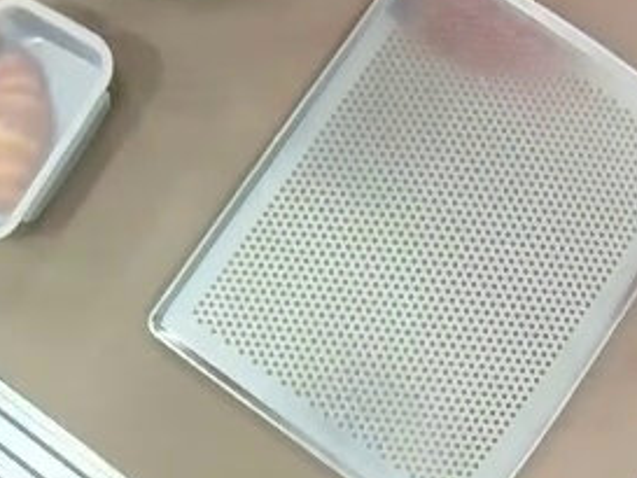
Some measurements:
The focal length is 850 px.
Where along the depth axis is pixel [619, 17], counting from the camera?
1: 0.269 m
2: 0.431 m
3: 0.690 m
3
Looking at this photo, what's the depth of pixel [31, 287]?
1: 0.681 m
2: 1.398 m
1
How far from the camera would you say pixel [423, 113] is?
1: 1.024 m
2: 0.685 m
2
